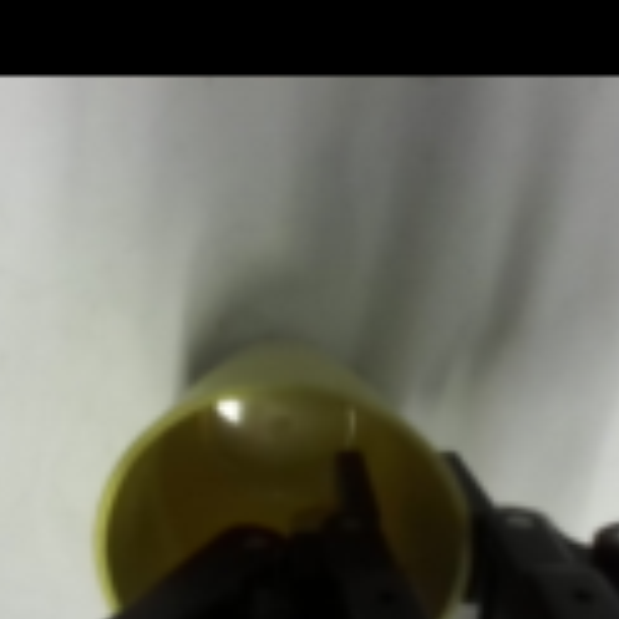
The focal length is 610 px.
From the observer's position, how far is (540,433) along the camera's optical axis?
8.12 inches

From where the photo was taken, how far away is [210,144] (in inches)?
7.31

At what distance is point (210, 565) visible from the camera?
0.100 m

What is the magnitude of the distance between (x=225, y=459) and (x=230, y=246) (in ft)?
0.217

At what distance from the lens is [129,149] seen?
7.25 inches

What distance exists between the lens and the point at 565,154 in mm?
194

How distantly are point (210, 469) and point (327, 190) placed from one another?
0.301 ft

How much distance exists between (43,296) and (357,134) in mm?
106

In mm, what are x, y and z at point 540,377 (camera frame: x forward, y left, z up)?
(203, -76, -23)

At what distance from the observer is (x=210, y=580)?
0.316 ft

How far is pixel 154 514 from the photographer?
15.7cm

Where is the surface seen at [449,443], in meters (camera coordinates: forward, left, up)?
(0.205, -0.047, -0.046)

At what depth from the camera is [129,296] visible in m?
0.190

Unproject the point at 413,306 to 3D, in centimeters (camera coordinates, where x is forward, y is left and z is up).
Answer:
(19.7, -3.3, 0.0)

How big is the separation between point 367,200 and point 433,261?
2.8 centimetres

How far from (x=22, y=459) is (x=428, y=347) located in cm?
13.8

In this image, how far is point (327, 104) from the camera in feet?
0.612

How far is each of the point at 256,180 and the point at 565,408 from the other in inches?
4.94
